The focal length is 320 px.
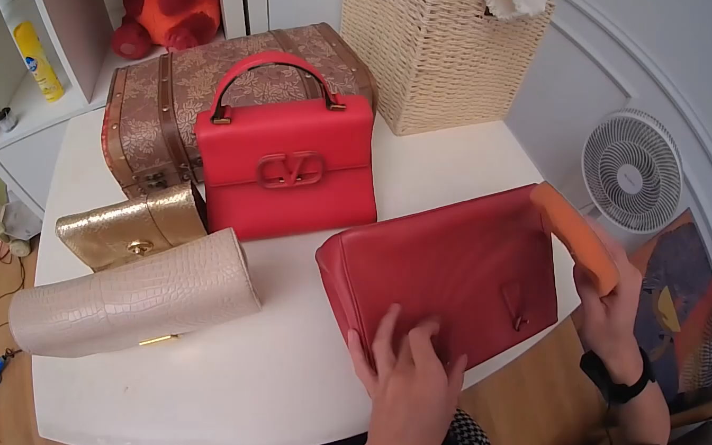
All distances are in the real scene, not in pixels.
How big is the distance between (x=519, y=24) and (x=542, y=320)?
437mm

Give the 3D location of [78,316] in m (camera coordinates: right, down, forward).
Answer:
(-0.205, 0.079, 0.171)

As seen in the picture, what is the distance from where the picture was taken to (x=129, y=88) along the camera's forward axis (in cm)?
33.8

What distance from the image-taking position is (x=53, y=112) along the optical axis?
43.9 cm

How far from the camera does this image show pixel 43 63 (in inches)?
15.17

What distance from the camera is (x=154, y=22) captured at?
19.93 inches

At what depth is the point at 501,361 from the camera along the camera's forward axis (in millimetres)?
384

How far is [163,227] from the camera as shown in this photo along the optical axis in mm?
293

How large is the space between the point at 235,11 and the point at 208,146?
372 mm

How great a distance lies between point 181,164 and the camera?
0.36 m

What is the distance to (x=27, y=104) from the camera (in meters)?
0.44

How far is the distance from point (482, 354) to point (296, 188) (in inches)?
11.33

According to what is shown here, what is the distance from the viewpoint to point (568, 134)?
1640 millimetres

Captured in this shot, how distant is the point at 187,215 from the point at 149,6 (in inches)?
21.89

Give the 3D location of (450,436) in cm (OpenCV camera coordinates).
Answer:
(19.3, 39.0, 48.5)

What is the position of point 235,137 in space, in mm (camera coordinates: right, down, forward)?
(-117, -84, 294)

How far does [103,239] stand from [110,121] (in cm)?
15.4

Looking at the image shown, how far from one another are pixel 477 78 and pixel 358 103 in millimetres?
286
